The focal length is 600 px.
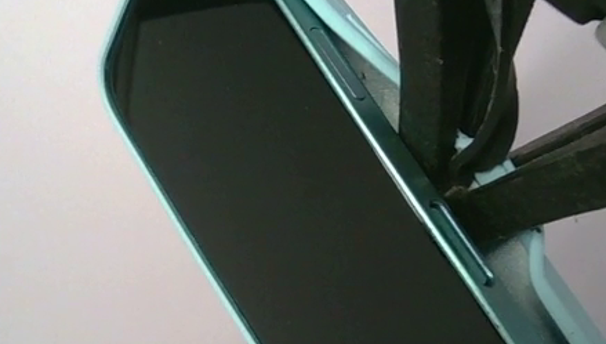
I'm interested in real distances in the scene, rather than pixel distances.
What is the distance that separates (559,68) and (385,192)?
0.36 m

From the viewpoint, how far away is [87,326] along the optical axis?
434mm

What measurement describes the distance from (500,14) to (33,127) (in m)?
0.38

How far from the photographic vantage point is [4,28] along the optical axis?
398 mm

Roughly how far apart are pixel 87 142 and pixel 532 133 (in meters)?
0.31

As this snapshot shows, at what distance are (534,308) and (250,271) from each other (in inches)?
2.85

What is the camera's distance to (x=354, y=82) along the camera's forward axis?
117 millimetres

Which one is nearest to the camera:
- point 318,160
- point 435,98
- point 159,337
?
point 435,98

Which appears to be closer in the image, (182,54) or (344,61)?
(344,61)

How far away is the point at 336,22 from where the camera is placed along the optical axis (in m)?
0.12

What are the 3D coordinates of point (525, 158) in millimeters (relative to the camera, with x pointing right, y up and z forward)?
(37, 2, 99)

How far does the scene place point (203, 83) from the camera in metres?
0.14

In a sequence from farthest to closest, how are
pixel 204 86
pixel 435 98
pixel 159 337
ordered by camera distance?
1. pixel 159 337
2. pixel 204 86
3. pixel 435 98

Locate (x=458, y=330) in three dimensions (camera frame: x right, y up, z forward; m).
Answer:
(0.029, -0.029, 0.108)

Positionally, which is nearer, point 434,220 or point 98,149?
point 434,220

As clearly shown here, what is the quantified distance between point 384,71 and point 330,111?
0.043ft

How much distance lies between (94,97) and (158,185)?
0.27 metres

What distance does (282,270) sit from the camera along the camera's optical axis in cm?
14.2

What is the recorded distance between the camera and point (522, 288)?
104 mm

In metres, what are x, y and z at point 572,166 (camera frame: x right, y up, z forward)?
(0.038, 0.001, 0.083)

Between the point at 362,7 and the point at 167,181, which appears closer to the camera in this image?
the point at 167,181

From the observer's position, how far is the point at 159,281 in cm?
43.2

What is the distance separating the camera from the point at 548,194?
0.09 metres
